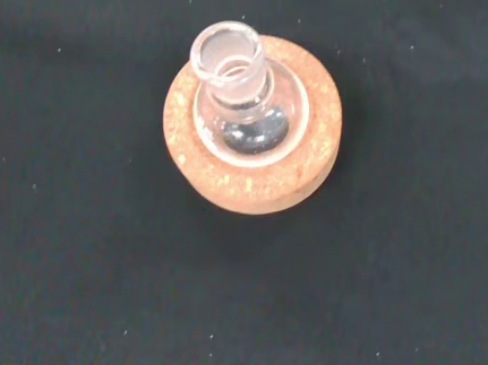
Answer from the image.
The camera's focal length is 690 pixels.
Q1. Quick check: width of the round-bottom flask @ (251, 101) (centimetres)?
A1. 4.7 cm

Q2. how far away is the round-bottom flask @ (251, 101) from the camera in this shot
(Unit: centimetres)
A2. 26.8 cm

